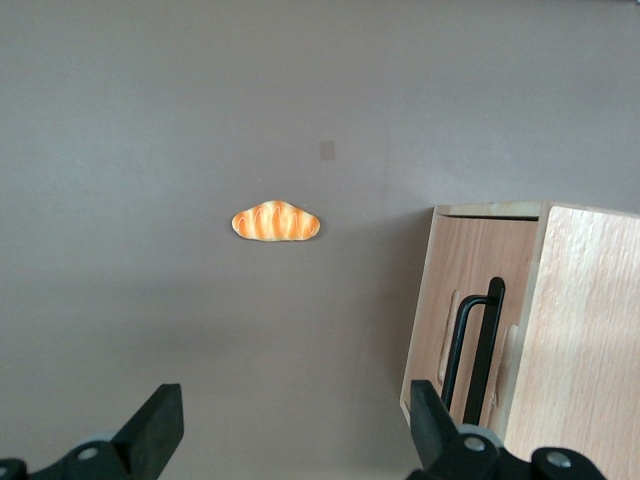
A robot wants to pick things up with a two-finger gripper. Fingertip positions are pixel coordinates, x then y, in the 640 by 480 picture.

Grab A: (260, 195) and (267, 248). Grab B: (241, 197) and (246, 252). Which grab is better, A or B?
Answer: A

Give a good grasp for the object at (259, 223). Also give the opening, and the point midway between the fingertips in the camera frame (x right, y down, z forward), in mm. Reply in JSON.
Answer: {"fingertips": [[276, 195], [277, 246]], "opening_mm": 81, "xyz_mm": [-74, -40, 621]}

